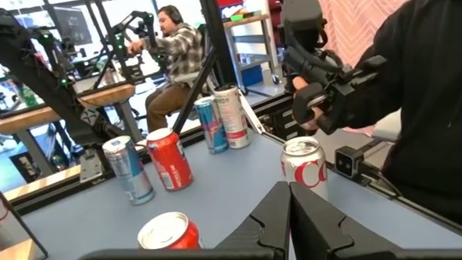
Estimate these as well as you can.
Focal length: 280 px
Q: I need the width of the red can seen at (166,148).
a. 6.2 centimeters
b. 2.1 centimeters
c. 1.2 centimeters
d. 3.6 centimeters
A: a
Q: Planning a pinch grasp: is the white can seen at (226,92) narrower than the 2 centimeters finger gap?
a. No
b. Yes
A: a
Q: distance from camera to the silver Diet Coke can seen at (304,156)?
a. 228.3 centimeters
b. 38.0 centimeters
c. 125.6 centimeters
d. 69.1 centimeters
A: b
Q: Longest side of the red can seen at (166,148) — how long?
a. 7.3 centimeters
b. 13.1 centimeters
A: b
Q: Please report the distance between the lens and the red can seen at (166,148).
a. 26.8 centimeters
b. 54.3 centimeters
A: b
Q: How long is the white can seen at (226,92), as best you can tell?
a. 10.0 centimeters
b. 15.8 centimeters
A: b
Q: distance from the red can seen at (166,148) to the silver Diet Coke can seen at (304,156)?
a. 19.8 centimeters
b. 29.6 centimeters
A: b
